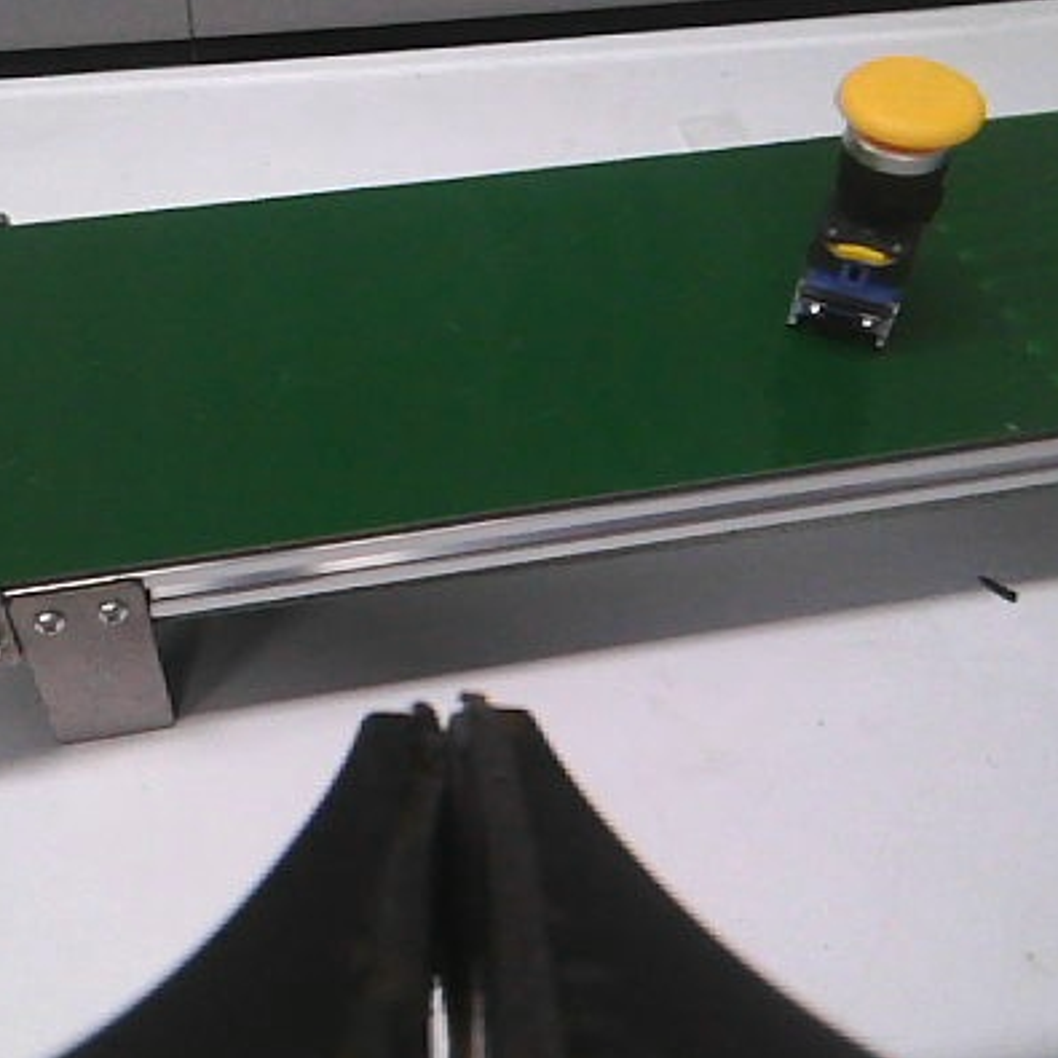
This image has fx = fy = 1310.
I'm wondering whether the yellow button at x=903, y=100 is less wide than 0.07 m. yep
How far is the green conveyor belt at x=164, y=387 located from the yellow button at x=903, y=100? 0.216 m
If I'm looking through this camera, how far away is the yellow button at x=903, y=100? 0.347 m
